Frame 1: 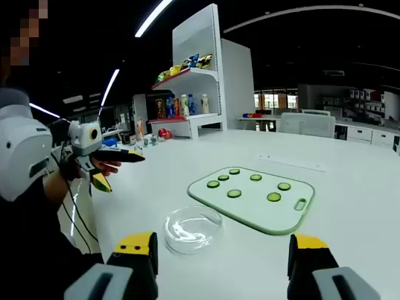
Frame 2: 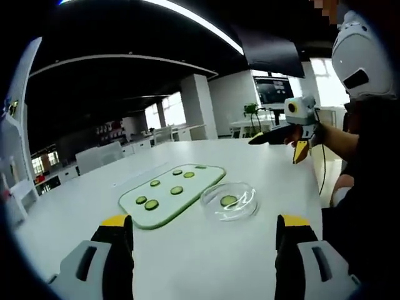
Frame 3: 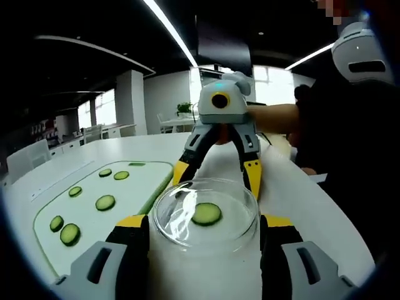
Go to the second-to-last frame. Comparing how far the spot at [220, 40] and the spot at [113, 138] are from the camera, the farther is the spot at [113, 138].
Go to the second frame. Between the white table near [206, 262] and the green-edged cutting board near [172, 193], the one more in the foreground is the white table.
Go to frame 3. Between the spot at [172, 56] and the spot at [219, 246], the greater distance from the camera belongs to the spot at [172, 56].
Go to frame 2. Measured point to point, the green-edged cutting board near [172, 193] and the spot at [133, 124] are 632.3 cm apart.
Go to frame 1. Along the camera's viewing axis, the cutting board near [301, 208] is 24.8 cm out.
